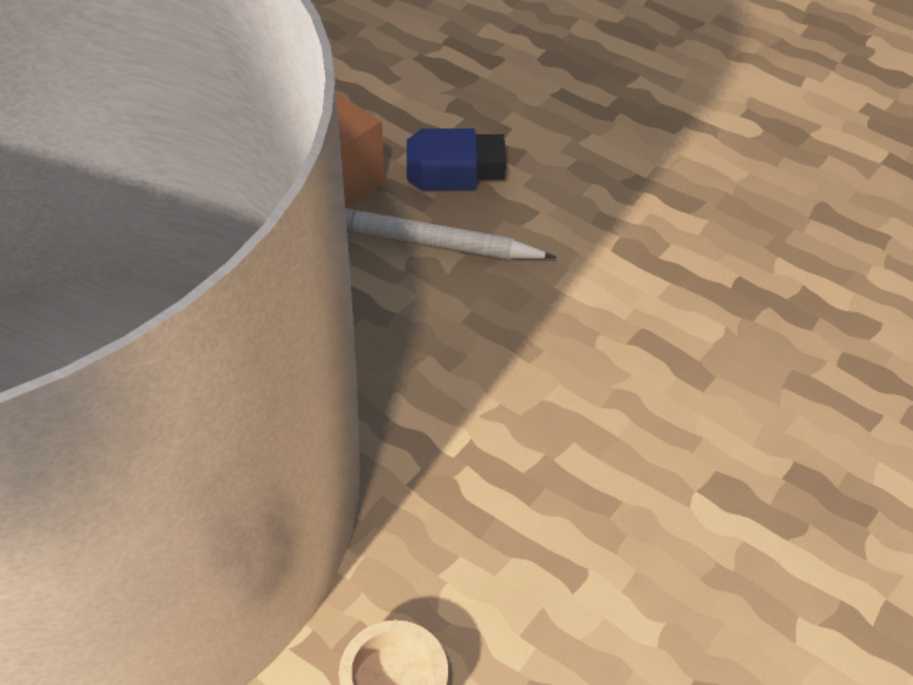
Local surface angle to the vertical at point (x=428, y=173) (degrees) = 2
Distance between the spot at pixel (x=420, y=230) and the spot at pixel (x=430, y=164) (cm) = 3.1
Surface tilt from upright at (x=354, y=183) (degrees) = 0
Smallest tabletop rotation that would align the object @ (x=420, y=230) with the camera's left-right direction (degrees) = 14
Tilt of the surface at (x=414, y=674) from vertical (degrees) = 90
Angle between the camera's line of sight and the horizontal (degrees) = 50
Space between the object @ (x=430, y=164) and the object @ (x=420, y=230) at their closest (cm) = 2.2
